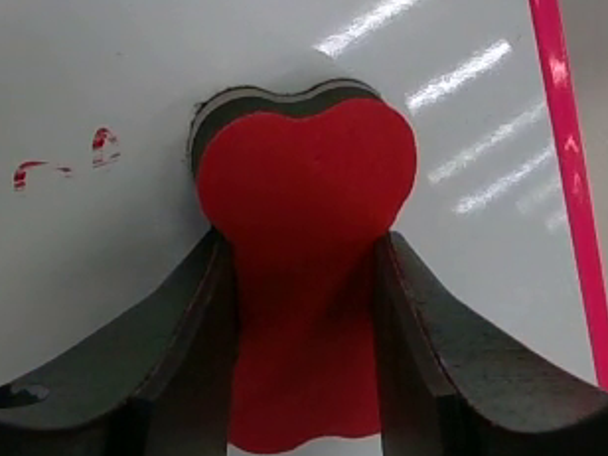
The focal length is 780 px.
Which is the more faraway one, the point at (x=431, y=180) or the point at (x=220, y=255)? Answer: the point at (x=431, y=180)
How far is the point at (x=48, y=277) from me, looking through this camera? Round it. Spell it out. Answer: fifteen centimetres
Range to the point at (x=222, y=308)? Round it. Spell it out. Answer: twelve centimetres
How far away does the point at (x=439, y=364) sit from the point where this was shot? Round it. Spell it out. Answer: nine centimetres
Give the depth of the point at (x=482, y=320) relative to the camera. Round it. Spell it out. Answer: ten centimetres
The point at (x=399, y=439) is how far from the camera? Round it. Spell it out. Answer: ten centimetres
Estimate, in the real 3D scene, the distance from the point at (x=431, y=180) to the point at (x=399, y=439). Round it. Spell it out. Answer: seven centimetres
